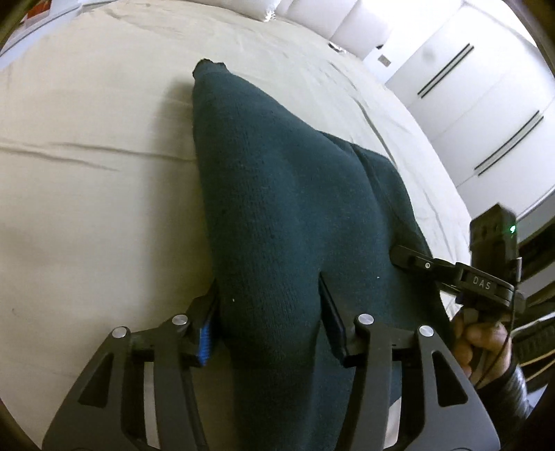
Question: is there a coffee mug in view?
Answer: No, there's no mug in view.

Question: What distance is the dark teal knitted garment near (x=277, y=194) from the camera at? Report lengths in cm. Number only.
Answer: 10.4

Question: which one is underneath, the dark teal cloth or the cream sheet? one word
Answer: Sheet

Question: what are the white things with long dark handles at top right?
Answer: They look like white cabinet or drawer fronts.

